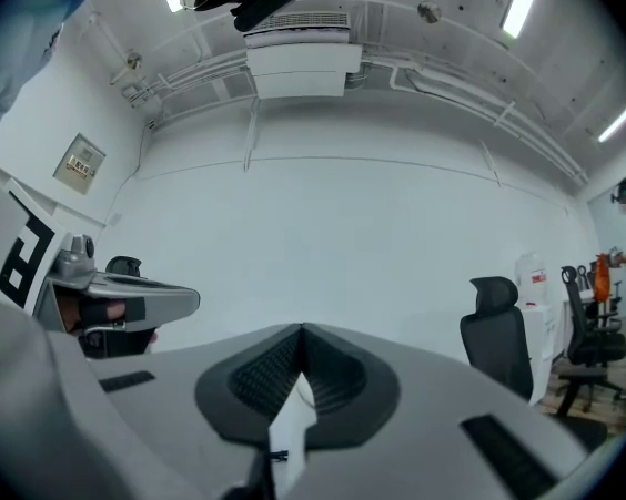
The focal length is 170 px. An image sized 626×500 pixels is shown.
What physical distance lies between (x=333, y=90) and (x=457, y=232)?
1635mm

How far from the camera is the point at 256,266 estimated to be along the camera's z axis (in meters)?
1.06

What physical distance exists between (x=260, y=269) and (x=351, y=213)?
2.370 feet

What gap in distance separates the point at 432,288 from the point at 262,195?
4.495 ft

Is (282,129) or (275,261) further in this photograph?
(282,129)

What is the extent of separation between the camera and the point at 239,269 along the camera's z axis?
1057 mm

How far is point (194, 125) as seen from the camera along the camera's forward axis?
1463mm

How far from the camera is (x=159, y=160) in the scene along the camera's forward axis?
1.36m

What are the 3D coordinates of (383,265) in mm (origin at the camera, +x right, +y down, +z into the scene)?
(454, 102, 1044)

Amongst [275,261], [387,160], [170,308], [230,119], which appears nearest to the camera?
[170,308]

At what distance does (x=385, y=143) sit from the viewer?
1282 mm

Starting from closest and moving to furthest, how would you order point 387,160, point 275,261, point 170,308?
point 170,308 < point 275,261 < point 387,160

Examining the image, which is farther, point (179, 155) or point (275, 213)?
point (179, 155)

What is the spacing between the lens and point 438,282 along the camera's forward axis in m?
1.01

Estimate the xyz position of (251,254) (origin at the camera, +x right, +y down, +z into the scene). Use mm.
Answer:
(-413, 32, 1080)

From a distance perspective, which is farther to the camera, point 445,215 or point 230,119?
point 230,119

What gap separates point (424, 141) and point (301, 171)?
126.5 cm

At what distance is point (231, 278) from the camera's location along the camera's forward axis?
3.425ft

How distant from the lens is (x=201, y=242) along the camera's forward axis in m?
1.11

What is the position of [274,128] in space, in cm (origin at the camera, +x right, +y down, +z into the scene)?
(-35.8, -118.2, 136.7)

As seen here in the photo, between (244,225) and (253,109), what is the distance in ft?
4.33

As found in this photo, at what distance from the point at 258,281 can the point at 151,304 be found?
3.227 ft

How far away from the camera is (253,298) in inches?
39.89
